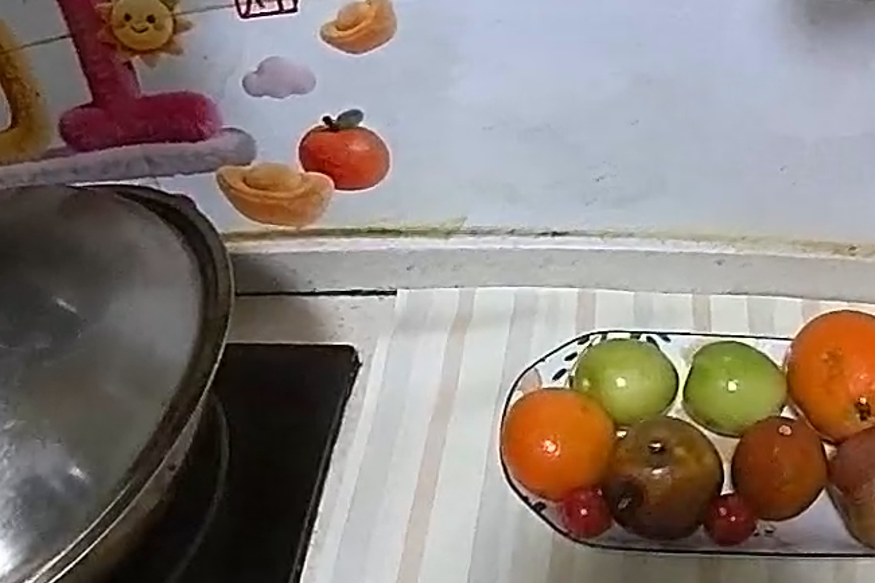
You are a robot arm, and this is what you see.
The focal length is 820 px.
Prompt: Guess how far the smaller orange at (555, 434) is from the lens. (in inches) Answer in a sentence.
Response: In this image, the depth of the smaller orange at (555, 434) is roughly 17 in.

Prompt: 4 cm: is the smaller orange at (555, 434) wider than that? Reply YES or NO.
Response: YES

